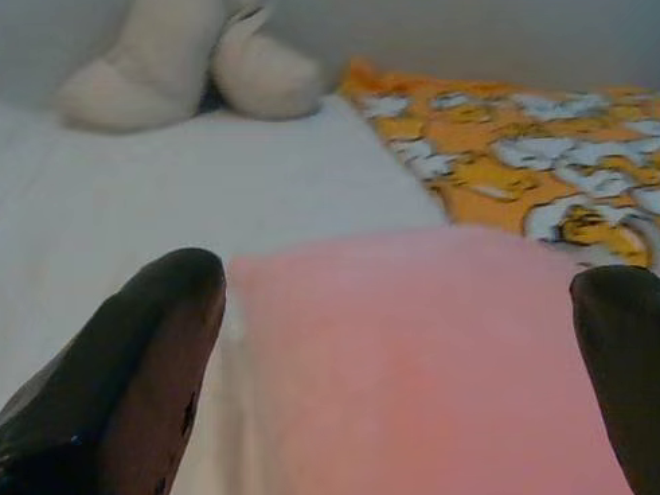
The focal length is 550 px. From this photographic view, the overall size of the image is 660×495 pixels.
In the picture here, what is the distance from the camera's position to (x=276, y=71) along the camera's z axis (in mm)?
991

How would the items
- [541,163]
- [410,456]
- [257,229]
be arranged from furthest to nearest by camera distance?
[541,163] → [257,229] → [410,456]

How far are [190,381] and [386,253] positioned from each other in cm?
26.7

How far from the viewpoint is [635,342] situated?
80mm

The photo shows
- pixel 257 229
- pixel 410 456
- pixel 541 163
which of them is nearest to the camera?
pixel 410 456

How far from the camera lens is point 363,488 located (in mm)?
210

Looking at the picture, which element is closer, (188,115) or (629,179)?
(629,179)

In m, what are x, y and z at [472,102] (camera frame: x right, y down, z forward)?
(0.295, -0.298, 1.118)

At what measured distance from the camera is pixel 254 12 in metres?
1.006

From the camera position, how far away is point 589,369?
9.6cm

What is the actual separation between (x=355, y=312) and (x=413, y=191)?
0.492 metres

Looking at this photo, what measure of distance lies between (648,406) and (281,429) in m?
0.205

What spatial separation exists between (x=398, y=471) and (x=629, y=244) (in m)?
0.500

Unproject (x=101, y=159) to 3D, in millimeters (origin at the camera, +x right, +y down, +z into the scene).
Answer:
(-347, -134, 849)

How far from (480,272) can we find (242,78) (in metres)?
0.796

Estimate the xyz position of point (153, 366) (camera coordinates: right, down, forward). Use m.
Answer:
(-0.022, 0.015, 0.071)

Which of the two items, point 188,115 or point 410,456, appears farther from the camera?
point 188,115

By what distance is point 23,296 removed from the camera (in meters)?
0.534

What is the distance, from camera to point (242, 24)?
100.1 centimetres

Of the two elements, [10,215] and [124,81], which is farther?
[124,81]

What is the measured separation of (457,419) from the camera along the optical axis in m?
0.223

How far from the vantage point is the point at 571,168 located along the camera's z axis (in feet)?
2.641

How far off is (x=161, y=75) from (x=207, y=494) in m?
0.812
